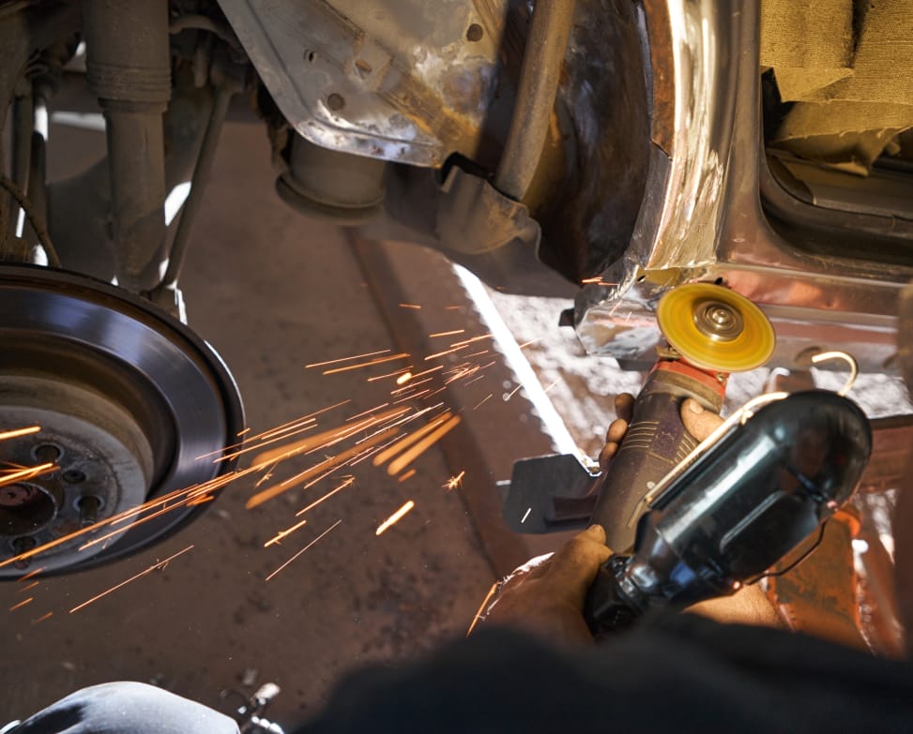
[request] Can you estimate how wide the grinder handle actually is? Use a full sentence.
[reply] In reality, the grinder handle is 0.2 feet wide.
[request] Depth of the yellow grinding disc from the viewer? Use a full sentence.
[reply] Looking through the camera, the yellow grinding disc is about 4.2 feet away.
[request] How long is the yellow grinding disc in reality? Use a full sentence.
[reply] Judging from the image, the yellow grinding disc is about 0.4 feet long.
